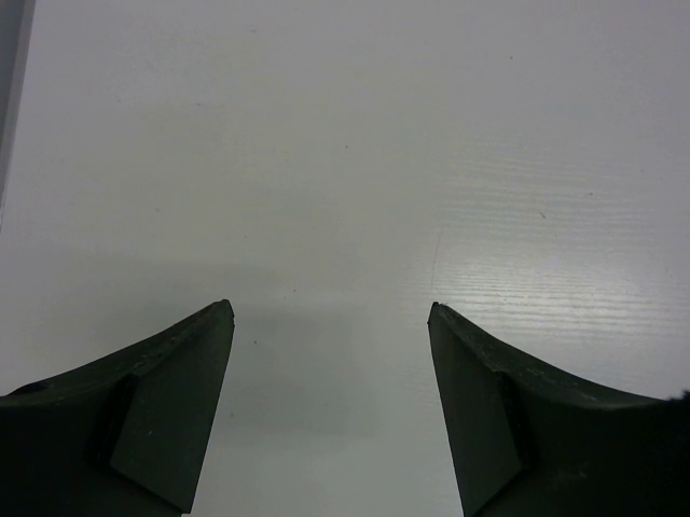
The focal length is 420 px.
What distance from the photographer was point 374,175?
0.277 m

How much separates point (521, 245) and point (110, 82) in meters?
0.299

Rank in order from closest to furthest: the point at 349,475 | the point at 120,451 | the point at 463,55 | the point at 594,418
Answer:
1. the point at 594,418
2. the point at 120,451
3. the point at 349,475
4. the point at 463,55

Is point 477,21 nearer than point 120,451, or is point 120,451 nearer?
point 120,451

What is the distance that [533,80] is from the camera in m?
0.280

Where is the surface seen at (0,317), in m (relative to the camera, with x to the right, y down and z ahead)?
(-0.232, 0.039, 0.278)

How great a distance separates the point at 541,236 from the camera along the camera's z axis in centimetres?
26.9

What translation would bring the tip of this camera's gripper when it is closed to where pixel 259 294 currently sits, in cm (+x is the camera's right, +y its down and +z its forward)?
(-5.1, 0.4, 12.4)

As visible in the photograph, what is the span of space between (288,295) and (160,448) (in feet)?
0.589

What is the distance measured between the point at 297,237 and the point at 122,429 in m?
0.203

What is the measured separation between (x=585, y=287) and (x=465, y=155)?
4.47 inches

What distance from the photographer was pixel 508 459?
78 mm

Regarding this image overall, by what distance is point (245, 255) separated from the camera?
275 millimetres

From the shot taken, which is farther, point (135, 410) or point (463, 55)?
point (463, 55)

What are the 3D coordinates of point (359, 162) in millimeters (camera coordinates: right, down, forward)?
(7, -64, 279)

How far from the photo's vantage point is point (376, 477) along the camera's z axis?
25.9cm

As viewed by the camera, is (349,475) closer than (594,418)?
No

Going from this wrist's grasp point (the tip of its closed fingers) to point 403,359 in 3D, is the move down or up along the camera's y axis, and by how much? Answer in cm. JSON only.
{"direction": "down", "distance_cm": 4.4}

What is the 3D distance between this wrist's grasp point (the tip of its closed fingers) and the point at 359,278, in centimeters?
12.3

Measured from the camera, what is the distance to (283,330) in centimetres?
27.0

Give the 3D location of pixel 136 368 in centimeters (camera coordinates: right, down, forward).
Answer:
(-4.4, 2.3, 8.6)

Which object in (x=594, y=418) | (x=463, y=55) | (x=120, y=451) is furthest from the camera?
(x=463, y=55)

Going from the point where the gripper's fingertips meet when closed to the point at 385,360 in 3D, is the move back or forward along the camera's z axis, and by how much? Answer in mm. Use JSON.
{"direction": "forward", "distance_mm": 117}

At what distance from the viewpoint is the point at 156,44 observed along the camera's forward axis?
11.50 inches

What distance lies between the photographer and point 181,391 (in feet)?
0.345

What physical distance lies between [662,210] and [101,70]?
0.387 m

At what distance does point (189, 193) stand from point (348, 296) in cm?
12.7
